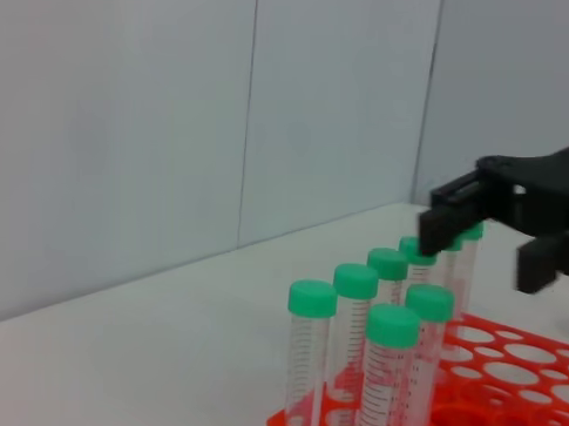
Which is at less depth: the tubes seen at (391, 326) or the spot at (499, 286)? Tell me briefly. Answer: The tubes seen at (391, 326), by the look of it.
Between the tubes seen at (391, 326) and the spot at (499, 286), what's the distance? A rough figure will do. Tell me briefly. Answer: roughly 46 cm
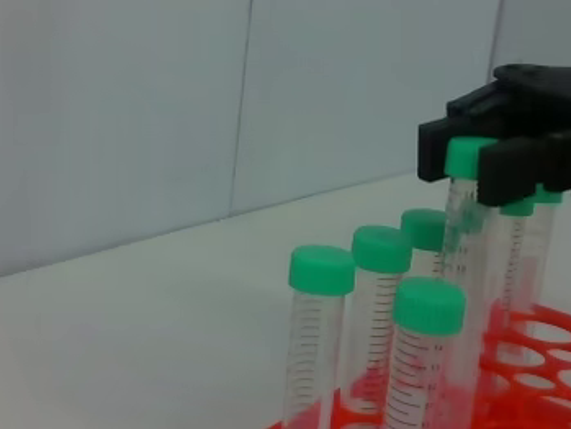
Which is at less depth: the spot at (447, 343) or the spot at (144, 192)? Tell me briefly. Answer: The spot at (447, 343), by the look of it.
Between the spot at (422, 23) and the spot at (152, 195), what's the distance? A rough figure will do. Tell me briefly. Answer: roughly 33 cm
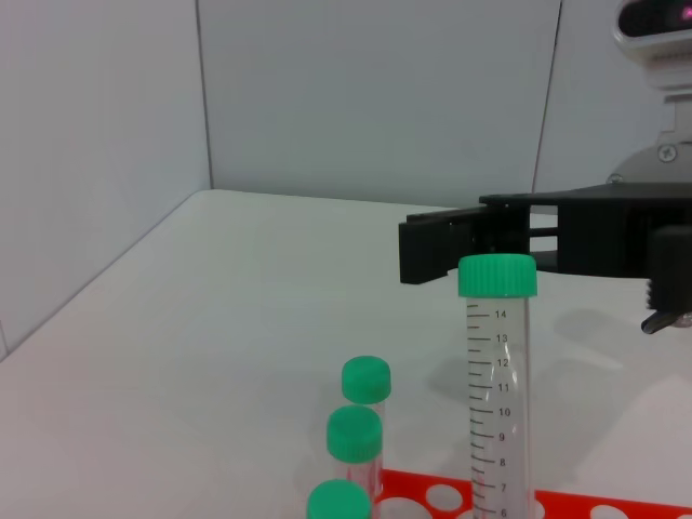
Which is at less depth: the spot at (52, 380) or the spot at (234, 198)? Tell me briefly. Answer: The spot at (52, 380), by the look of it.
Between the spot at (82, 172) and the spot at (383, 407), what's the distance? A rough figure will do. Tell me briefly. Answer: roughly 38 cm
